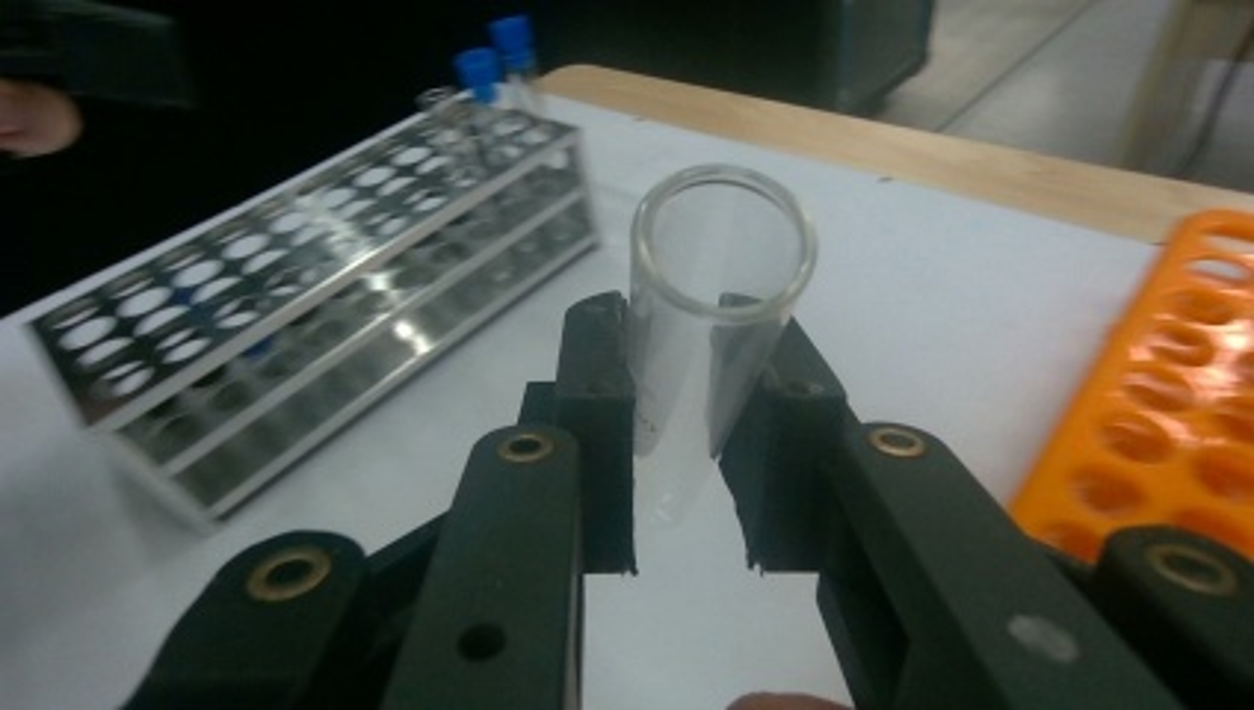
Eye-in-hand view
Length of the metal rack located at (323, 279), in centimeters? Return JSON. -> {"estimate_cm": 24.0}
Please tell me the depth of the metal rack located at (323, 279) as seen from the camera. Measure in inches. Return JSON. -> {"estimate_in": 10.5}
